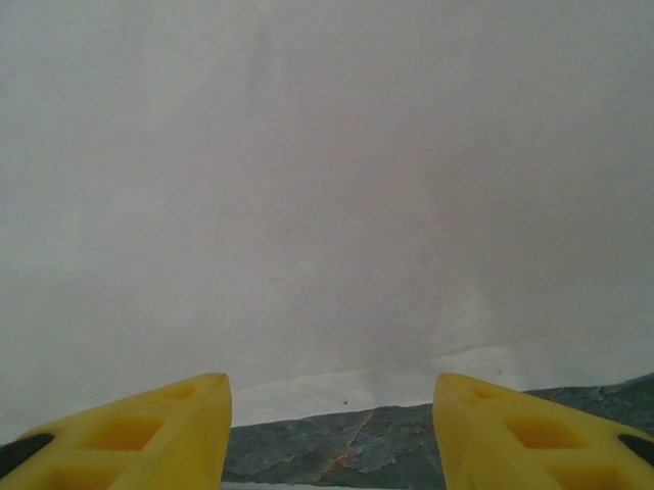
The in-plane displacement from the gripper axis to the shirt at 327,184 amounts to 0.2 cm to the left and 2.7 cm up.
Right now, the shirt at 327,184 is 7.9 cm from the gripper tips.
